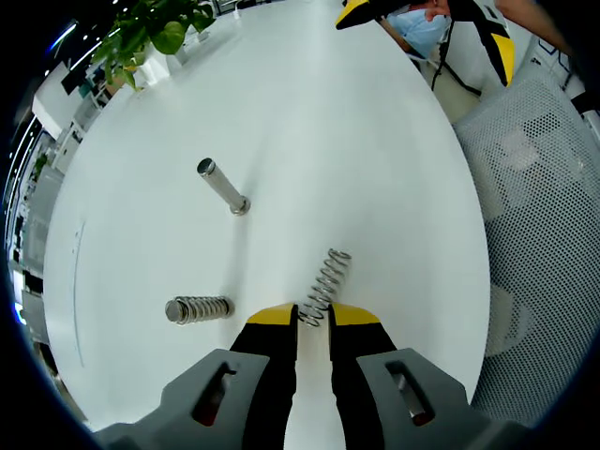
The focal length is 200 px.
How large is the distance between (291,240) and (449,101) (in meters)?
2.145

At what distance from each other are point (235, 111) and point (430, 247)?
0.798 ft

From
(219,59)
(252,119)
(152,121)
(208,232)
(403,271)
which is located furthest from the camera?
(219,59)

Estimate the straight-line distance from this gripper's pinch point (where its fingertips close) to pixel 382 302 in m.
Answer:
0.046

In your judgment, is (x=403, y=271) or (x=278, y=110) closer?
(x=403, y=271)

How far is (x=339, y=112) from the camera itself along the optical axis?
0.184 metres

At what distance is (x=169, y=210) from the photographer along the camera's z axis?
0.518 ft

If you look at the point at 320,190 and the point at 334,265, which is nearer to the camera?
the point at 334,265

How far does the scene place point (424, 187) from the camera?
5.81 inches

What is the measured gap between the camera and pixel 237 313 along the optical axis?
12.3cm

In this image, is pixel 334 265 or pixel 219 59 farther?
pixel 219 59

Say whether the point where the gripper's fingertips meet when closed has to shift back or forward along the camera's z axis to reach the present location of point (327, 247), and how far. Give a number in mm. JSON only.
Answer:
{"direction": "forward", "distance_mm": 21}

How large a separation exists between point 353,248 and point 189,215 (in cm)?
14.0

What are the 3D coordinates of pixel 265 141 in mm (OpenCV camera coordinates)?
(-41, -75, 175)

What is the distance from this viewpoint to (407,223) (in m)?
0.138

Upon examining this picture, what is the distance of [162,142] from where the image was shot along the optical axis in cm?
19.7

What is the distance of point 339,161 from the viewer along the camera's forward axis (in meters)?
0.161

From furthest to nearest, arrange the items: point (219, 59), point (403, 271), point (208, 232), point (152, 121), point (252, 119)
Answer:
point (219, 59), point (152, 121), point (252, 119), point (208, 232), point (403, 271)

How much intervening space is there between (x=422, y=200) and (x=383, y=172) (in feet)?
0.130

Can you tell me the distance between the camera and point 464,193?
0.143 meters

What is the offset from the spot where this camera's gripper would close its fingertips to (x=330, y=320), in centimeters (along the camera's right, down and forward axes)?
(0.7, -0.6, -2.1)

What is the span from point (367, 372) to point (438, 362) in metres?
0.110

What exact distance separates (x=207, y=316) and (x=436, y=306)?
0.154 meters

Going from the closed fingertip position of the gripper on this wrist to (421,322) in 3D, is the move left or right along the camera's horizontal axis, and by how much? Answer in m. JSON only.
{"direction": "right", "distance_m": 0.076}

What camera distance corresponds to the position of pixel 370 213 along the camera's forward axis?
0.469 feet

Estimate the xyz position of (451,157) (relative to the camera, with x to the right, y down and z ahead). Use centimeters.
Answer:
(14.4, -6.4, 15.8)

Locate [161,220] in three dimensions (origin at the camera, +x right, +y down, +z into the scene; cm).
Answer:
(-14.4, 0.1, 15.5)
